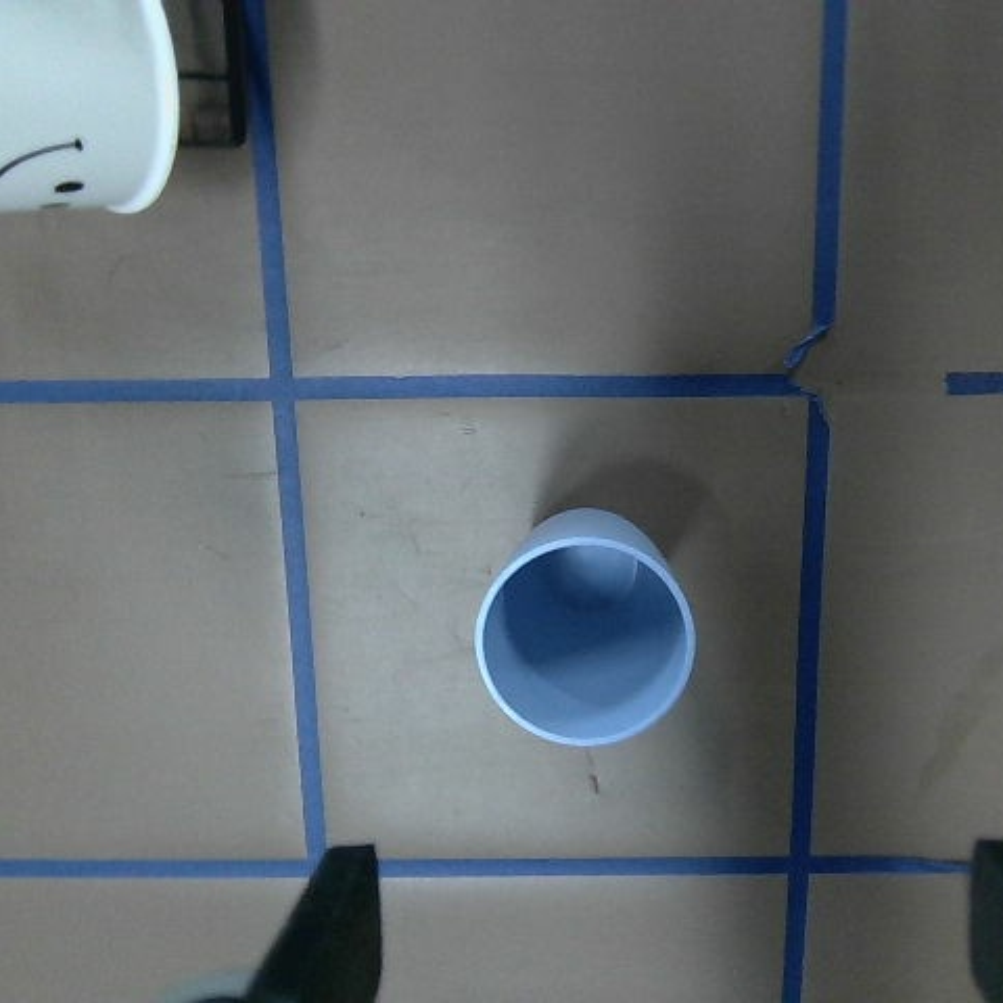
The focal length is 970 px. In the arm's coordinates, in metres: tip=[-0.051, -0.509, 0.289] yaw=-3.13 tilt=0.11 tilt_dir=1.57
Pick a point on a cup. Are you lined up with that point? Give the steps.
Cup: pixel (584, 632)
Spot straight below the gripper: (640, 555)
Error right in the picture: about -0.024 m
Error up in the picture: about -0.057 m
Picture right, in the arm's axes = (cos(yaw), sin(yaw)) = (cos(-3.13), sin(-3.13)) = (-1.000, -0.012)
Picture up, in the arm's axes = (-sin(yaw), cos(yaw)) = (0.012, -1.000)
Move = error right * picture right + error up * picture up = -0.024 * (-1.000, -0.012) + (-0.057) * (0.012, -1.000) = (0.023, 0.057) m
Target = tip + move = (-0.051, -0.509) + (0.023, 0.057) = (-0.028, -0.452) m
Distance to move = sqrt(0.023^2 + 0.057^2) = 0.061 m
Lined up (within 0.02 m)? 0.061 >= 0.02, so no
